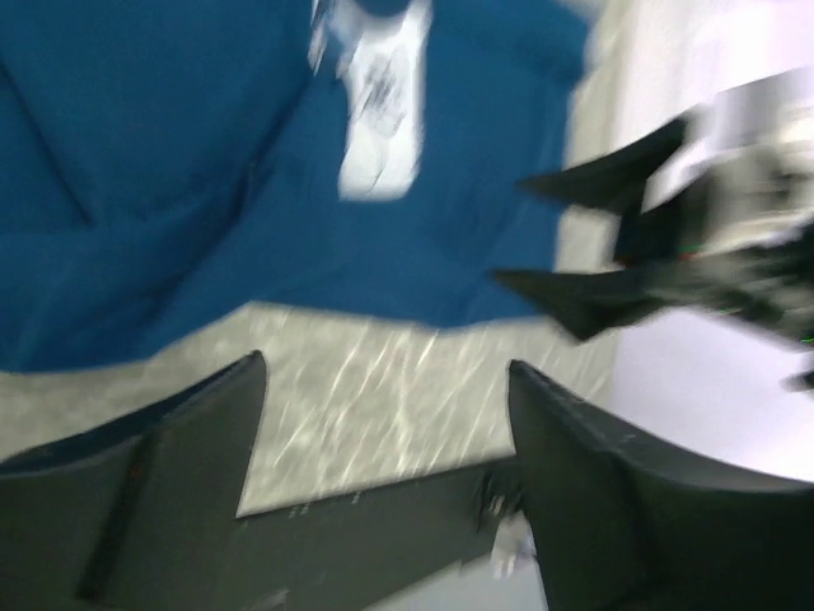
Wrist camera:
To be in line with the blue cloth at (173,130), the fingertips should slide 12 centimetres left.
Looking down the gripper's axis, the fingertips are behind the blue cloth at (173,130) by 15 centimetres.
